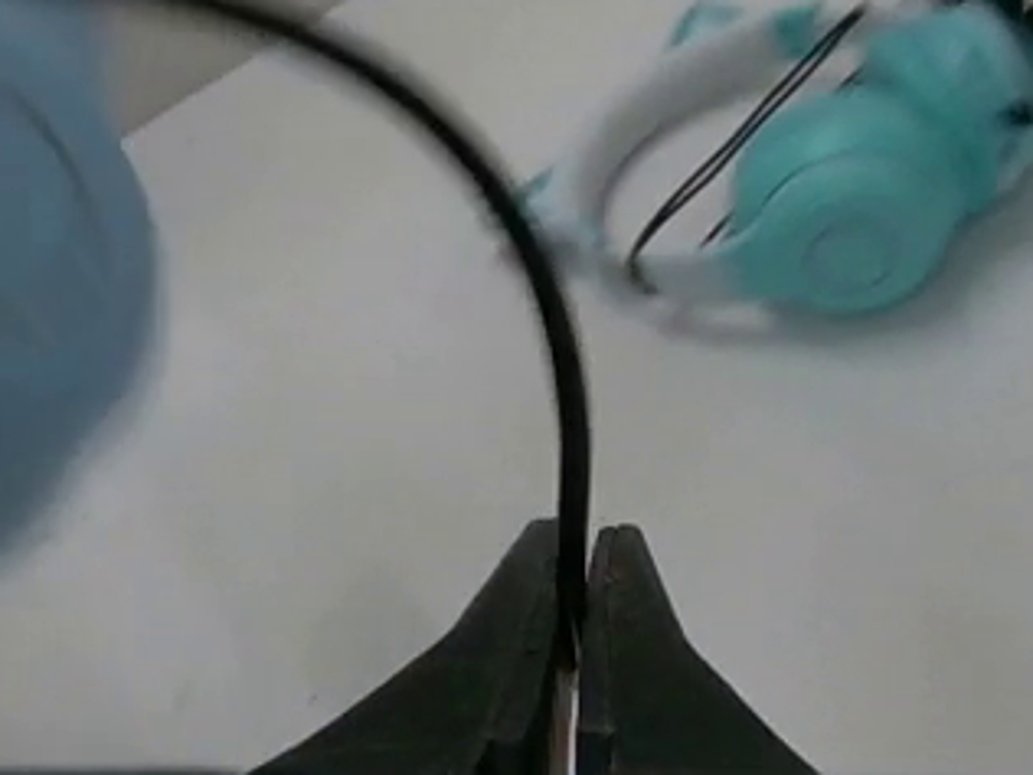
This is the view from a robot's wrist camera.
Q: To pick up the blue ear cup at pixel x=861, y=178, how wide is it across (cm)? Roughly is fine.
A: 7cm
